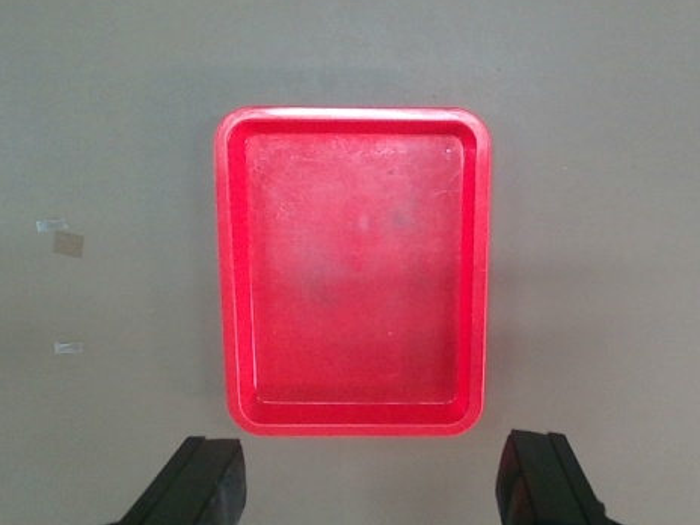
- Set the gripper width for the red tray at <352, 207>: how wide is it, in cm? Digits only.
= 26.3
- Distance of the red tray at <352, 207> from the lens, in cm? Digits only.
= 59.4
